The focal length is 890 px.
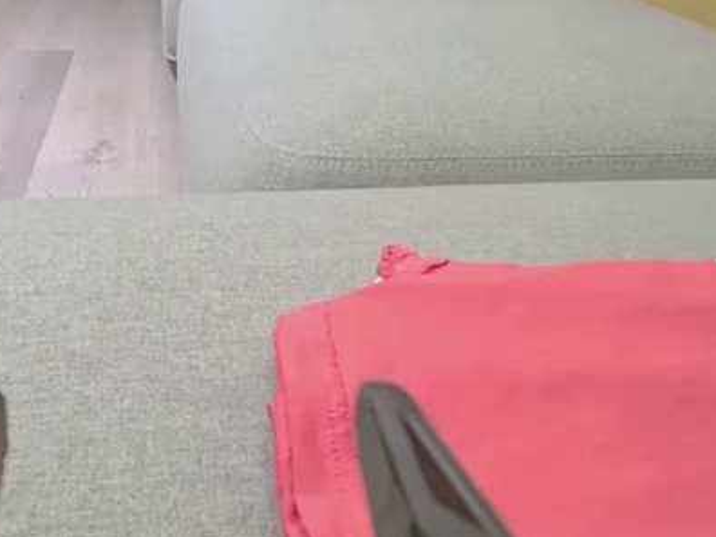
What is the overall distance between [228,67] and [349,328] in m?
0.63

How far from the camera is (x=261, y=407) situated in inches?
10.35

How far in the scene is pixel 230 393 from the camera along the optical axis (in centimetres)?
26.8

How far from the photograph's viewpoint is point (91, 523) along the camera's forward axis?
0.704 feet

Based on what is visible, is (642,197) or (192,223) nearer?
(192,223)

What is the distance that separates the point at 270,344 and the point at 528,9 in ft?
2.41

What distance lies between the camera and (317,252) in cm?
37.0

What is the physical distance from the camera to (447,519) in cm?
8.2

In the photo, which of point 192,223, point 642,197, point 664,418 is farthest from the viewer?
point 642,197

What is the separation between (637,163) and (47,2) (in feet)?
8.64

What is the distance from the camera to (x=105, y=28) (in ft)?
8.34

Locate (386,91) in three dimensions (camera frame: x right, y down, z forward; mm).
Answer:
(18, -134, 704)

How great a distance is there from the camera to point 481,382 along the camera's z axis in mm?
242

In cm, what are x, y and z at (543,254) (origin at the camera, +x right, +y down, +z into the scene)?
(7.1, -0.5, 37.5)

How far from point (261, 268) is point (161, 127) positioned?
145.8cm

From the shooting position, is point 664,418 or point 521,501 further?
point 664,418

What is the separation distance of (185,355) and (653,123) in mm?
511

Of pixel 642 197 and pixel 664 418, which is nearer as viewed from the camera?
pixel 664 418

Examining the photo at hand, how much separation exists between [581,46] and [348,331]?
0.62m

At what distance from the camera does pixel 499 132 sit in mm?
669

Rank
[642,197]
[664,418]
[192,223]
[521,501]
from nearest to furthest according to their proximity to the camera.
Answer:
[521,501], [664,418], [192,223], [642,197]

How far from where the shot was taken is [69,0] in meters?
2.88

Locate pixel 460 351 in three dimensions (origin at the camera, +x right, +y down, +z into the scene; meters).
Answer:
(0.027, 0.023, 0.252)
